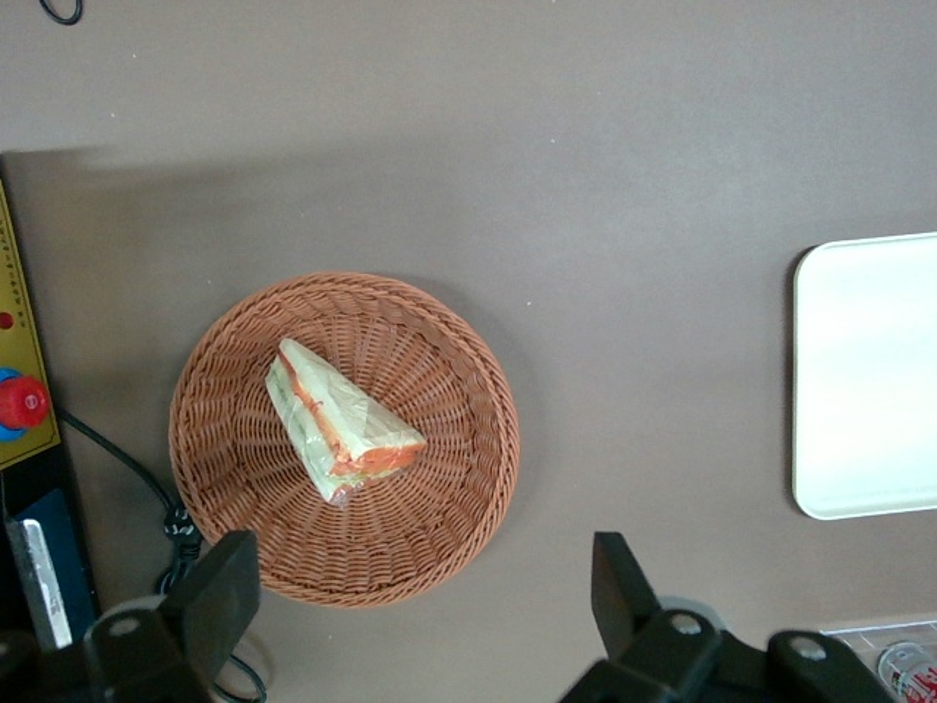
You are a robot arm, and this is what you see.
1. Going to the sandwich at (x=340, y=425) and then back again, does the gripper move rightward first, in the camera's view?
no
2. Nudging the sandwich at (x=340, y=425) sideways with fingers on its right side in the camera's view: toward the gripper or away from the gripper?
away from the gripper
